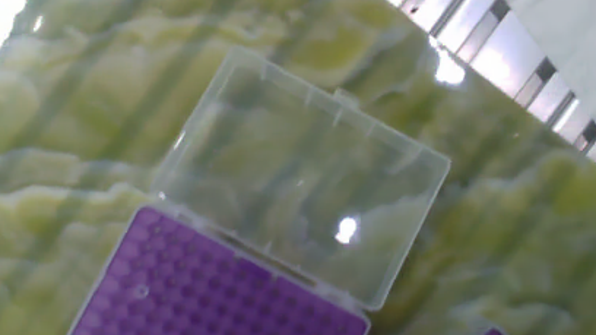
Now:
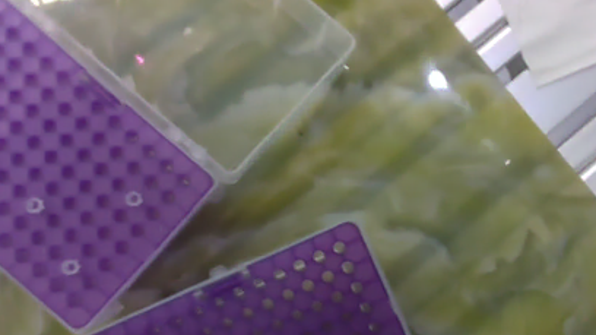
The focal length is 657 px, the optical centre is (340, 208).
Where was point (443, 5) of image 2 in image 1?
[512, 95]
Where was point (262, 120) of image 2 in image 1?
[379, 239]
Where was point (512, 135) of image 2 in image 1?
out of view
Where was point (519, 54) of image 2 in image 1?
[592, 122]
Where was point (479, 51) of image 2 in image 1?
[555, 129]
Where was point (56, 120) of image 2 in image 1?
[226, 303]
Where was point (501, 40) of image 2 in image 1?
[573, 113]
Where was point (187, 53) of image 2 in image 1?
[301, 196]
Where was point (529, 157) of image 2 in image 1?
out of view
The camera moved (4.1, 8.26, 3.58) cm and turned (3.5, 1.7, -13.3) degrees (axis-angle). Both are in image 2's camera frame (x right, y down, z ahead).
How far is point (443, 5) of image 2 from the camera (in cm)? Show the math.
In image 1: (512, 95)
Lens distortion: small
With the camera's turn undone = (512, 95) rotated by (-3.5, -1.7, 13.3) degrees = (507, 176)
Disparity in y = 176 - 5 = 171 px
Pixels from centre = 176 - 208 = -32 px
Depth = (focal length × move down - pixels from centre × move ahead) / disparity = (657 × 8.26 - (-32) × 3.58) / 171 = (5426.82 - (-114.56)) / 171 = 5541.38 / 171 = 32.4 cm
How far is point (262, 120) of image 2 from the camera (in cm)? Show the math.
In image 1: (379, 239)
Lens distortion: small
With the camera's turn undone = (379, 239) rotated by (-3.5, -1.7, 13.3) degrees = (347, 285)
Disparity in y = 285 - 120 = 165 px
Pixels from centre = 285 - 208 = 77 px
Depth = (focal length × move down - pixels from centre × move ahead) / disparity = (657 × 8.26 - 77 × 3.58) / 165 = (5426.82 - 275.66) / 165 = 5151.16 / 165 = 31.2 cm
